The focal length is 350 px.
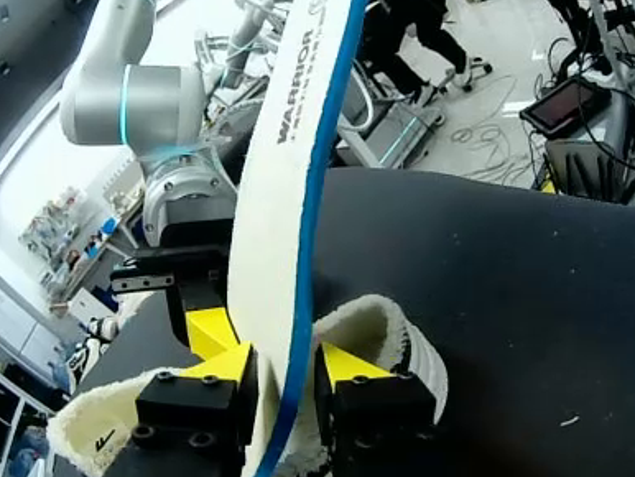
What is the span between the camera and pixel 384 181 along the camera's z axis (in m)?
0.33

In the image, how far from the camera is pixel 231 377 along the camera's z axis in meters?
0.09

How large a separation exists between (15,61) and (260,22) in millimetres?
3941

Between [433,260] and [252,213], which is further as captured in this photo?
[433,260]

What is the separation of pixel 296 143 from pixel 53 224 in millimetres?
4924

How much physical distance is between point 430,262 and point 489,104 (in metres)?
1.86

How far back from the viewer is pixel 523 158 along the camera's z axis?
125.4cm

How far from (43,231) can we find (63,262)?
50.8cm

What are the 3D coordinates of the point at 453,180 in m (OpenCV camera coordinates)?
(0.109, -0.045, 0.260)

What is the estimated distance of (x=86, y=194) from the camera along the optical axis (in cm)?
383.1

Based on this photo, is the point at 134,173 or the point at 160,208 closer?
the point at 160,208

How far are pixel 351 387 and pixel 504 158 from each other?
154.3 cm

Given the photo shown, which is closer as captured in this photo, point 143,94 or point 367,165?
point 143,94

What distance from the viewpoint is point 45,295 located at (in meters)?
3.41

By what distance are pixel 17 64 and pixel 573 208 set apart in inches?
196.72

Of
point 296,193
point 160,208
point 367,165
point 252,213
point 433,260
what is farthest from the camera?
point 367,165

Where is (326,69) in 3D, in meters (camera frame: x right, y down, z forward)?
(0.004, -0.053, 0.100)

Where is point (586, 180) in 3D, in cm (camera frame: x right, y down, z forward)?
(75.2, -14.7, 74.2)

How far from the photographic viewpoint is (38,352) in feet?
9.26

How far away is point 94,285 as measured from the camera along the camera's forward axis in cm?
370.2

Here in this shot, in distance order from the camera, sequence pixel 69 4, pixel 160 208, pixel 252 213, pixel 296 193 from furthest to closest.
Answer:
pixel 69 4, pixel 160 208, pixel 252 213, pixel 296 193

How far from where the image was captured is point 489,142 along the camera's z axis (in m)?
1.48

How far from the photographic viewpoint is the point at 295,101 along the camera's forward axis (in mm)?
115
